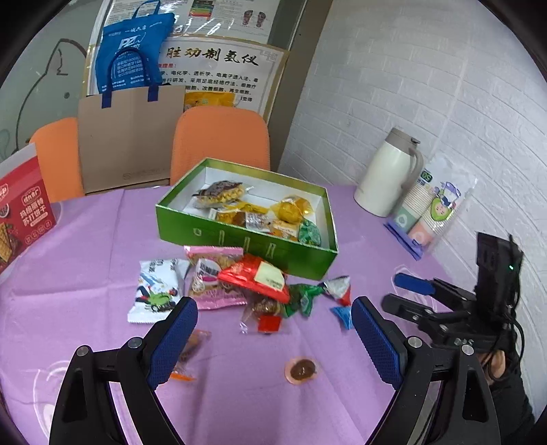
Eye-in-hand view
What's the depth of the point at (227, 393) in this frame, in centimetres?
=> 18.1cm
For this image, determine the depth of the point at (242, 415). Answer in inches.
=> 6.5in
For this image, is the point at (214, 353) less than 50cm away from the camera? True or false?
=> true
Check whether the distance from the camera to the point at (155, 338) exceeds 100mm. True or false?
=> false
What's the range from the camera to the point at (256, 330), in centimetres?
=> 24.9cm
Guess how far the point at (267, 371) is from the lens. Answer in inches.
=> 8.3in
